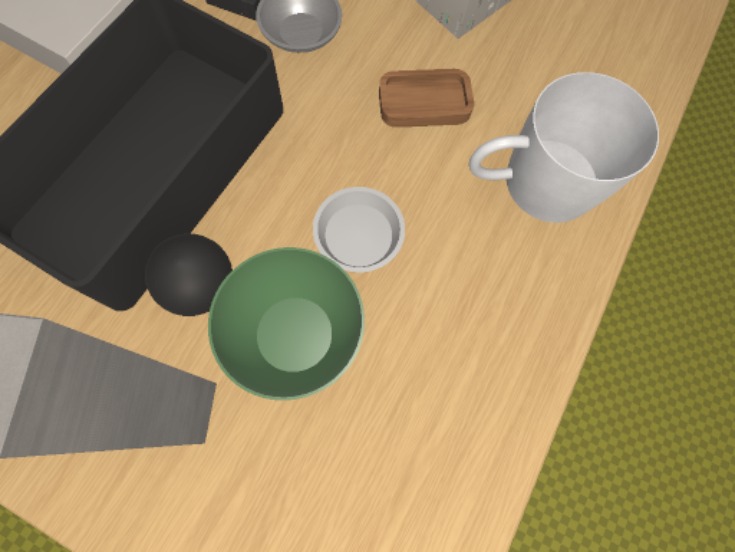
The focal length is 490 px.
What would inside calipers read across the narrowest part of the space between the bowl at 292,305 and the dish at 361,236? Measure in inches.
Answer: 0.8
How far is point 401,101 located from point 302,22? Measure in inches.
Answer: 5.6
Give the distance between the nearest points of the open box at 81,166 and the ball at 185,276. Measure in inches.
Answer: 0.2
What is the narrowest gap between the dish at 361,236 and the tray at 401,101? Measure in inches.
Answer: 3.1
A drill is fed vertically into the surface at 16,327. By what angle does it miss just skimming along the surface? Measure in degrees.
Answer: 90
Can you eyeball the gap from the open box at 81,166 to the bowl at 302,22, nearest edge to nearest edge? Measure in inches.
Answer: 1.6
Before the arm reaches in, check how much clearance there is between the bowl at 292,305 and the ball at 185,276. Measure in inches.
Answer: 0.3
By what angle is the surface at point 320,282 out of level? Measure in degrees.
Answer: 62
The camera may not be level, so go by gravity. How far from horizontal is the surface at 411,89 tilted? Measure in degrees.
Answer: 0
